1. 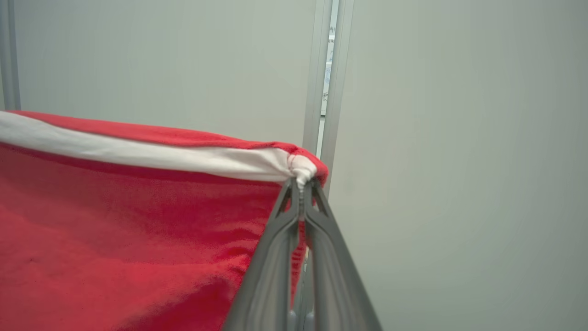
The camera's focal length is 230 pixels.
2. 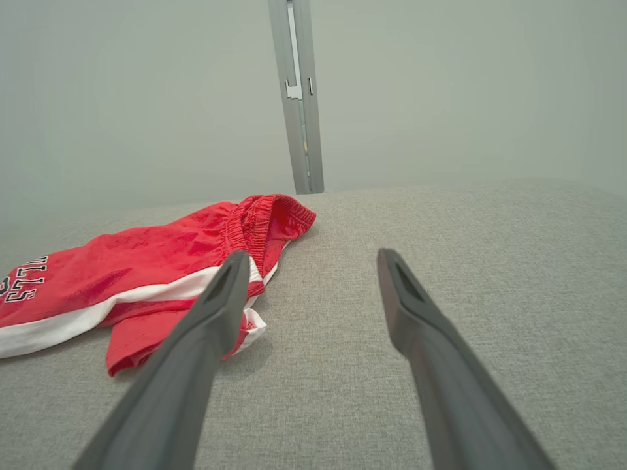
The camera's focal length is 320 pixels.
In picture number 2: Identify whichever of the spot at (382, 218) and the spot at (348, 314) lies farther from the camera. Probably the spot at (382, 218).
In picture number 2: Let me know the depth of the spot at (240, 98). Approximately 69.6 centimetres.
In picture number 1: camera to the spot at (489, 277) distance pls I'd estimate 53.0 centimetres.
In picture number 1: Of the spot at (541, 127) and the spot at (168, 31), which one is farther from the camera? The more distant is the spot at (168, 31).
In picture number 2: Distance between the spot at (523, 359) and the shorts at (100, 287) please Straight line: 32.4 centimetres.
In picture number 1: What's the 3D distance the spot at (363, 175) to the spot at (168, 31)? I get 64.5 centimetres.
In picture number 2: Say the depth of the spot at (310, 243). Roughly 35.2 centimetres from the viewpoint.
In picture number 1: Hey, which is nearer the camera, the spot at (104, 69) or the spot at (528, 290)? The spot at (528, 290) is closer.
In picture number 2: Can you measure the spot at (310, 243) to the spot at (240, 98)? Estimated: 48.7 centimetres.
